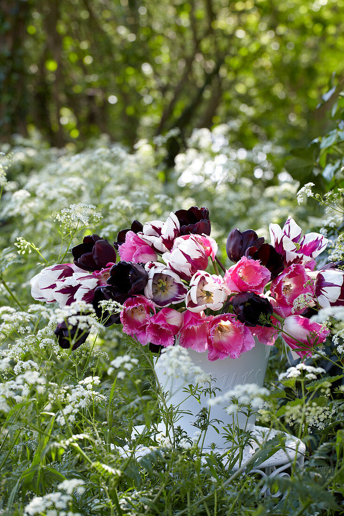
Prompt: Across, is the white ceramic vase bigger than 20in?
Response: nope

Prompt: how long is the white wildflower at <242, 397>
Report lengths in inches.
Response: 3.2in

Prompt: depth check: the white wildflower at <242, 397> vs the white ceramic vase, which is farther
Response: the white ceramic vase

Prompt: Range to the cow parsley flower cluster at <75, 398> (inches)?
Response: 33.3in

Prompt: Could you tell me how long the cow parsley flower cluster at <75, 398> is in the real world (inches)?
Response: 3.4in

